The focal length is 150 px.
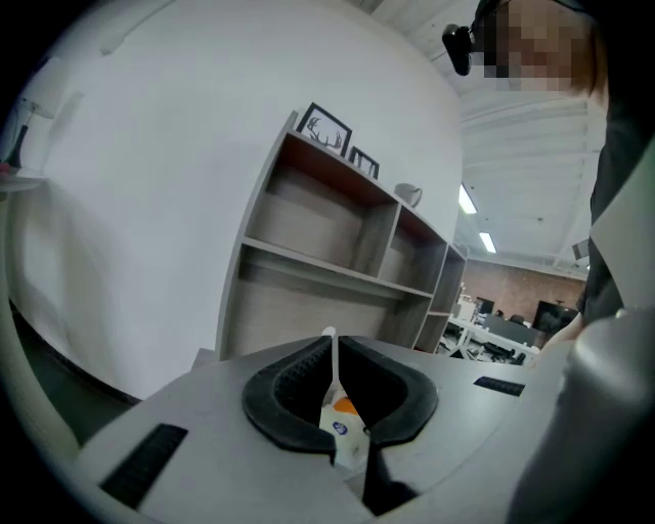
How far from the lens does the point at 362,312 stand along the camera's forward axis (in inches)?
21.25

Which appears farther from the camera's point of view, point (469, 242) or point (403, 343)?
point (469, 242)

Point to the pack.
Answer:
(344, 431)

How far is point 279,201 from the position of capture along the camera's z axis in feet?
1.200

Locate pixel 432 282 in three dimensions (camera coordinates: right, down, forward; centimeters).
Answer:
(38.1, 8.1, 52.1)

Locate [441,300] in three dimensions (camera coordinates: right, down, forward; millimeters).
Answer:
(557, 196, 673)

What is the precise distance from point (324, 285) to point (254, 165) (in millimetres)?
376

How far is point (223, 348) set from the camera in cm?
27.6

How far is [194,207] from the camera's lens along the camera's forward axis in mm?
280

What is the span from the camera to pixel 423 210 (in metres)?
0.602

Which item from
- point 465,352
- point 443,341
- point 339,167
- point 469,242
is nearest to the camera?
point 465,352

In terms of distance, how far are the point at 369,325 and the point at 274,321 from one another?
36.0 cm

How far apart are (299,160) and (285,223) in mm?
158

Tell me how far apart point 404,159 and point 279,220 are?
0.545m

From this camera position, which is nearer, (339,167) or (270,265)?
(339,167)

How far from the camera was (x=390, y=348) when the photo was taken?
87 mm

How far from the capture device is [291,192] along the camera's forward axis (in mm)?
375

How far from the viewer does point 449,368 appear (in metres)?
0.049
